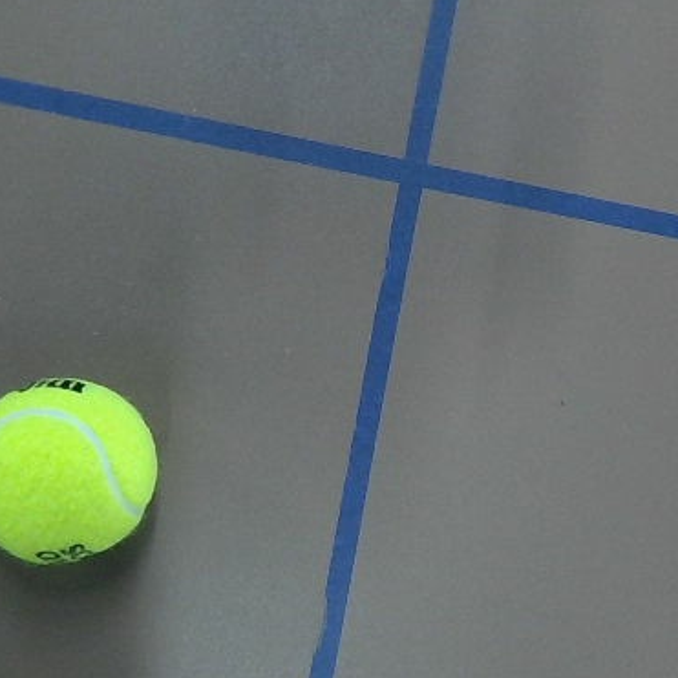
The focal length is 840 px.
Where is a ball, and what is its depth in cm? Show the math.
Location: (59, 466)
Edges: (22, 387), (93, 552)
Apparent span = sqrt((93 - 22)**2 + (552 - 387)**2) = 180 px
True span ~ 6.3 cm
Depth = focal length * true span / apparent span = 840 * 6.3 / 180 = 29.4 cm
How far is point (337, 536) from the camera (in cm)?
36.1
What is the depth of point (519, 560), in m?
0.368
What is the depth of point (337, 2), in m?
0.352
